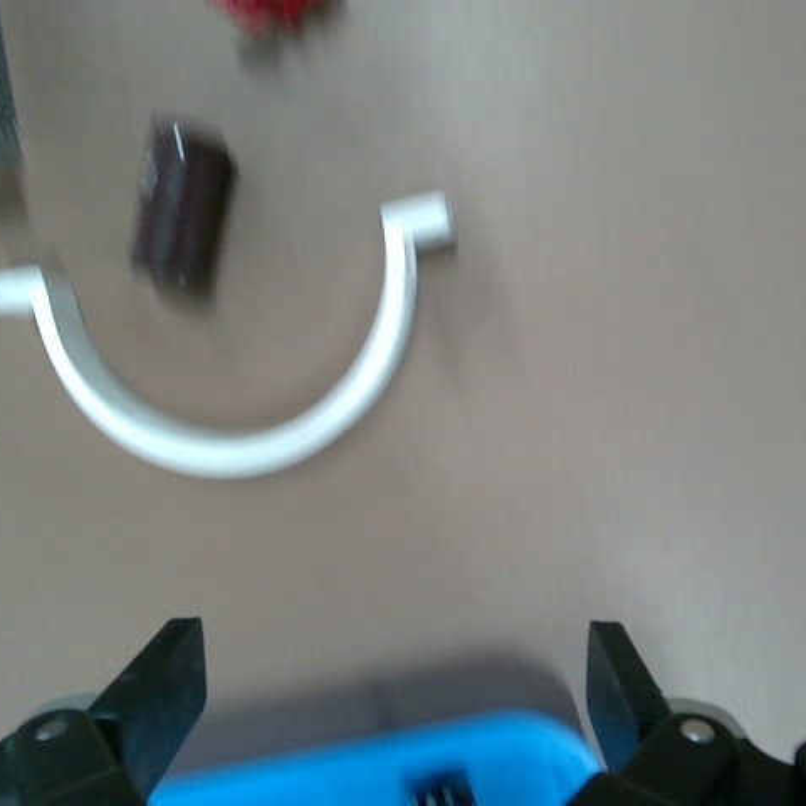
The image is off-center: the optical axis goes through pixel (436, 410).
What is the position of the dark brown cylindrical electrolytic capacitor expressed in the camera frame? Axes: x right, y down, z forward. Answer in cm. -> (-10.1, -9.4, 26.0)
